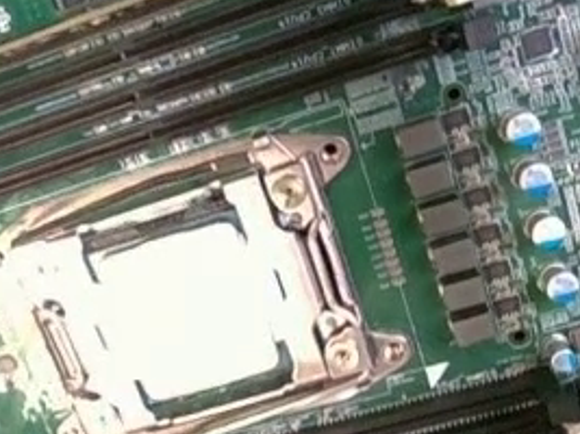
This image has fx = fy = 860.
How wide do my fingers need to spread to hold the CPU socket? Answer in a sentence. To fit around the CPU socket, the fingers should spread 96 mm.
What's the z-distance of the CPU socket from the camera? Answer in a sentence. The depth of the CPU socket is 224 mm.
